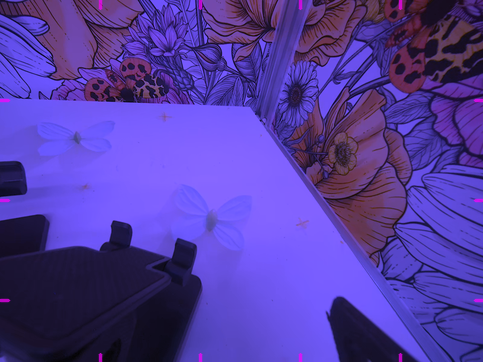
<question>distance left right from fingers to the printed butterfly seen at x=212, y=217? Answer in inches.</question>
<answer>left: 1.0 inches</answer>
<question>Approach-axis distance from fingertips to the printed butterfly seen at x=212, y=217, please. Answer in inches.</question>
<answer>6.0 inches</answer>
